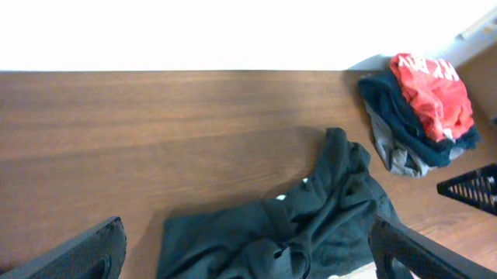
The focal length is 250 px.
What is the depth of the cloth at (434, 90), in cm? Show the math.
True span ≈ 20.6 cm
Endpoints: (413, 56), (461, 135)
Apparent span = √((461 - 413)² + (135 - 56)²) = 92 px
Distance = focal length × true span / apparent span = 250 × 20.6 / 92 = 56.0 cm
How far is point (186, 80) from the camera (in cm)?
48.2
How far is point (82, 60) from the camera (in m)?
0.403
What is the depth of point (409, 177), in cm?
55.8
